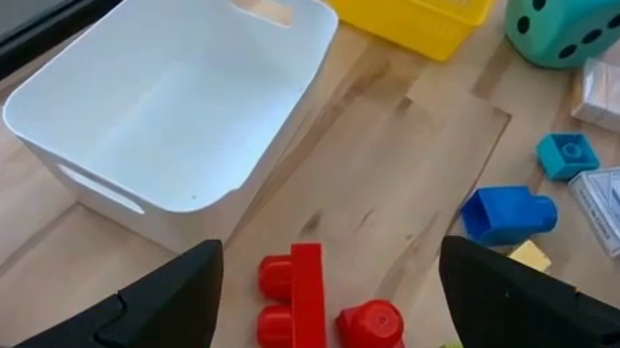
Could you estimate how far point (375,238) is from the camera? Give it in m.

0.308

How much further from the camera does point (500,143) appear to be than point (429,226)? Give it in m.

0.054

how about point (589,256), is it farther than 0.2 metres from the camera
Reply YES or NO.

YES

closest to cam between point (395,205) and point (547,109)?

point (395,205)

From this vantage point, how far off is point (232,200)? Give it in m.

0.244

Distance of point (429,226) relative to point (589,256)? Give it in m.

0.120

